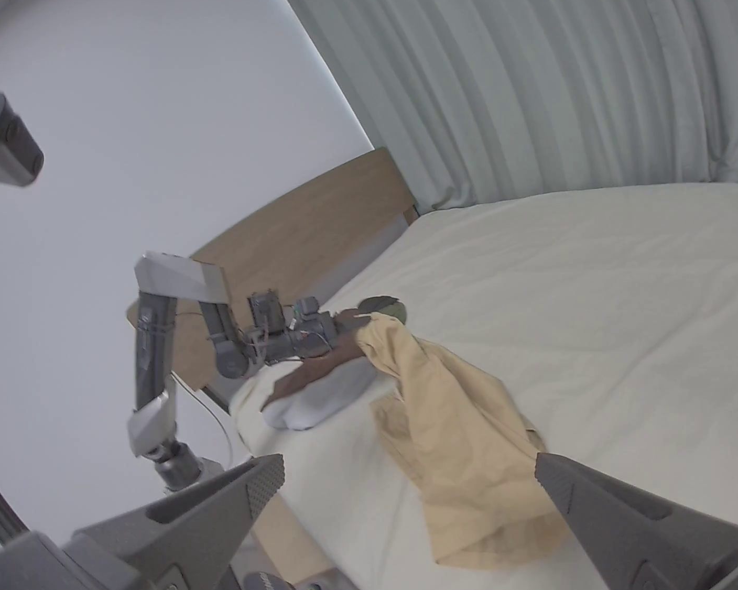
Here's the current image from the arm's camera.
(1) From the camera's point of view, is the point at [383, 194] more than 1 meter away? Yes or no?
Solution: Yes
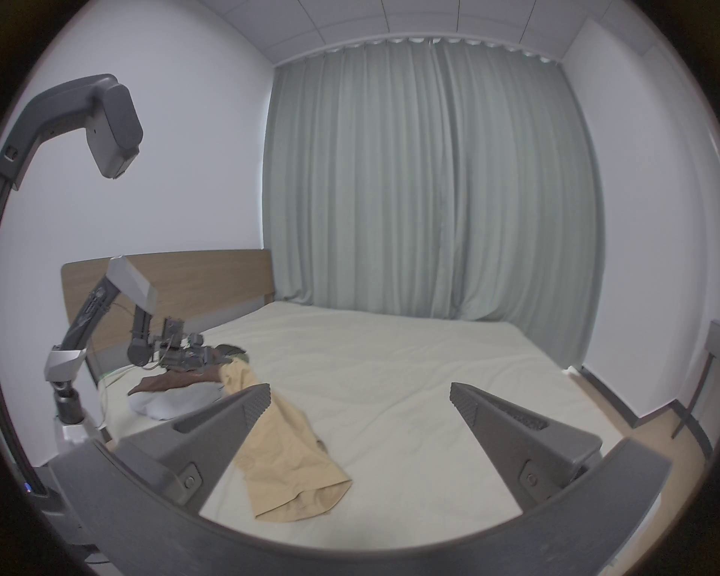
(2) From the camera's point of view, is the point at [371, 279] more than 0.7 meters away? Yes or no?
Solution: Yes
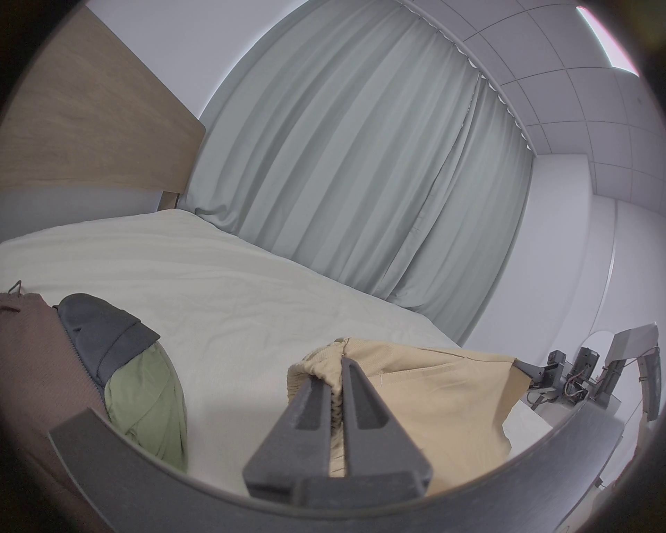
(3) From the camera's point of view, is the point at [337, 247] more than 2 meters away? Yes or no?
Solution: No
